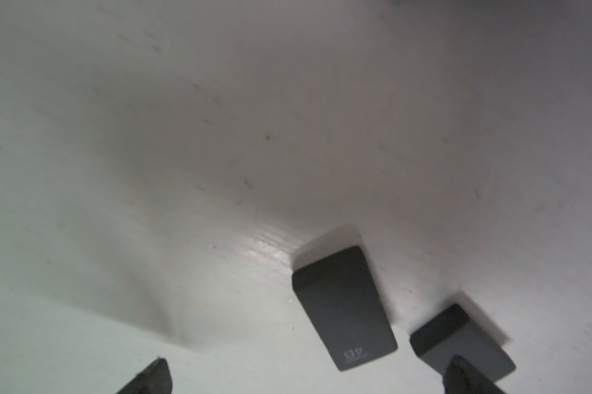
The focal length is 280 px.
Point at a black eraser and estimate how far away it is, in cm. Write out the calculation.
Position in the image: (334, 286)
Edge pixels: (312, 324), (378, 296)
Size in pixels = sqrt((378 - 312)^2 + (324 - 296)^2) = 72 px
Actual size: about 2.5 cm
Depth = focal length * actual size / size in pixels = 280 * 2.5 / 72 = 9.7 cm
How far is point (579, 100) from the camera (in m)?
0.079
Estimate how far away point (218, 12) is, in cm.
6.1
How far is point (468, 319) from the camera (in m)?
0.106
